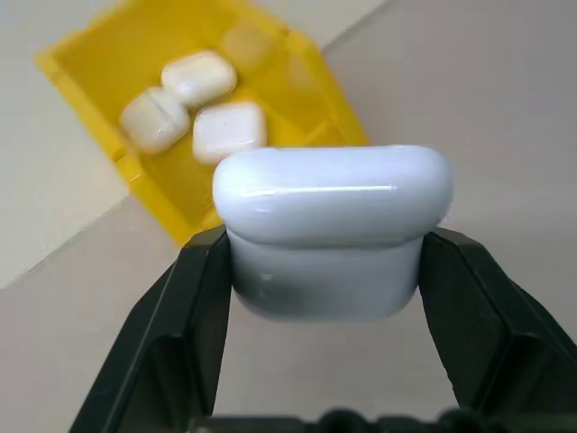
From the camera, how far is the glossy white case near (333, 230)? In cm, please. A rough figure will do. 7 cm
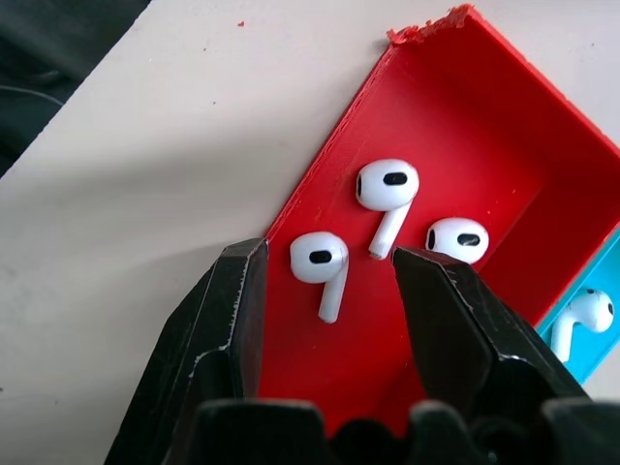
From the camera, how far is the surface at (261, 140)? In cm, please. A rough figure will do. 12 cm
